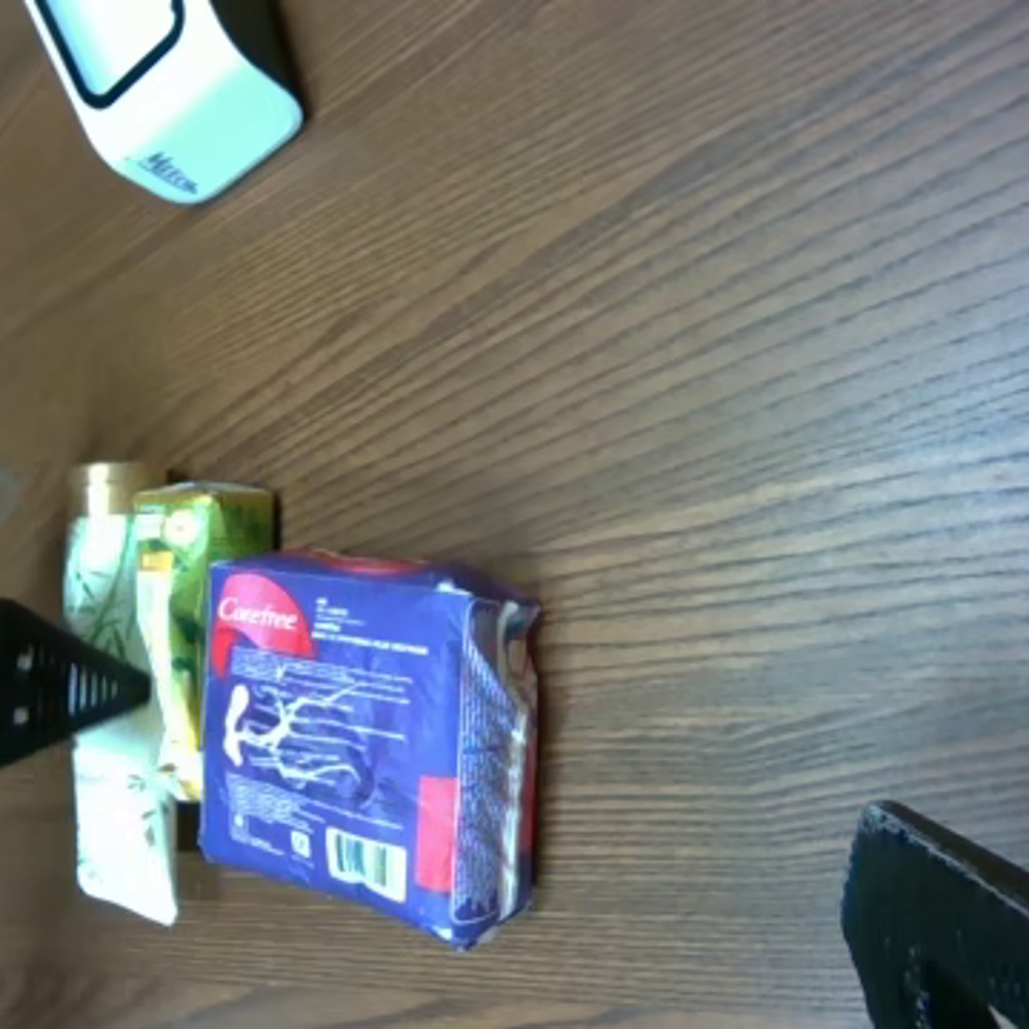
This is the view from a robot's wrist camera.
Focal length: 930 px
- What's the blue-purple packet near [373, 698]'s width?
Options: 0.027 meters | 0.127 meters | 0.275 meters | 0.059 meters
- 0.127 meters
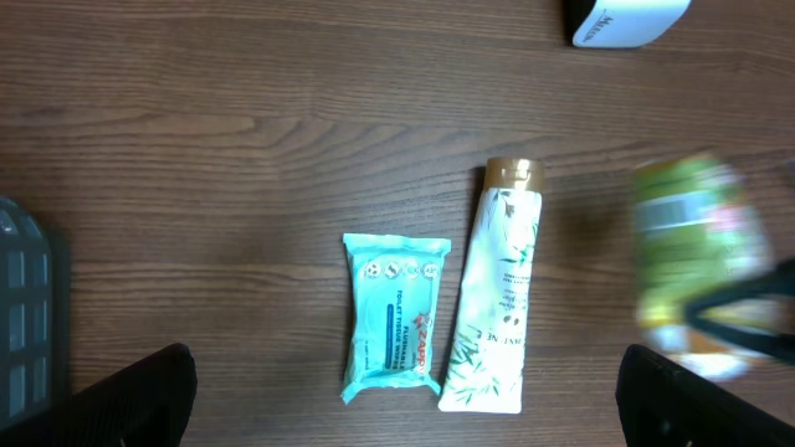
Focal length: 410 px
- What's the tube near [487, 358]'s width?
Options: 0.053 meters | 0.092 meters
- 0.053 meters
